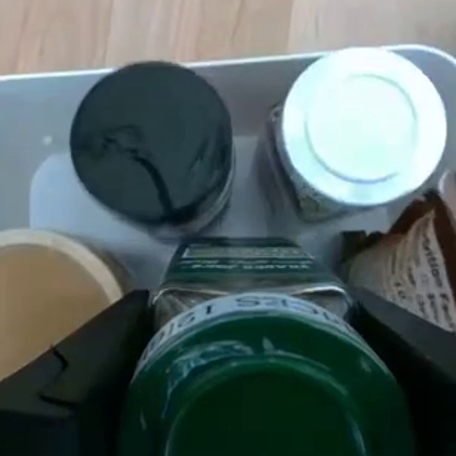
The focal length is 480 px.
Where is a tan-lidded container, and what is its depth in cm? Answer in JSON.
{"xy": [11, 313], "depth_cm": 12.7}
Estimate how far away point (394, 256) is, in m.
0.154
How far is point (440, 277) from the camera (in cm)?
13.4
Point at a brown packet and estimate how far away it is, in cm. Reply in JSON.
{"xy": [430, 277], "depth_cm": 13.7}
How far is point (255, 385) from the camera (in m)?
0.067
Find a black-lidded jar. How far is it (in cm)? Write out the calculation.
Pixel: (151, 144)
Endpoints: (117, 213), (200, 77)
Size in the image = sqrt((200 - 117)^2 + (213 - 77)^2) = 159 px
True size: about 4.3 cm
Distance from the camera = focal length * true size / size in the image = 480 * 4.3 / 159 = 13.0 cm
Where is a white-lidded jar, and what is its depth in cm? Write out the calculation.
Pixel: (360, 125)
Endpoints: (278, 148), (445, 108)
Size in the image = sqrt((445 - 278)^2 + (148 - 108)^2) = 172 px
True size: about 4.5 cm
Distance from the camera = focal length * true size / size in the image = 480 * 4.5 / 172 = 12.6 cm
